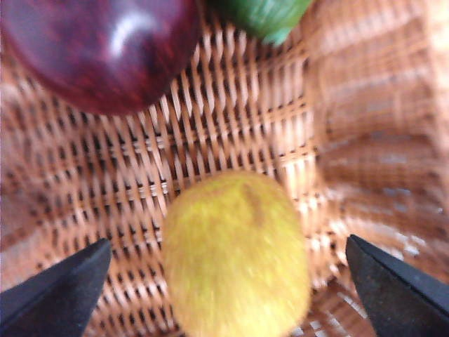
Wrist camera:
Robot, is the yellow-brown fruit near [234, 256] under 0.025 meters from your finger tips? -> yep
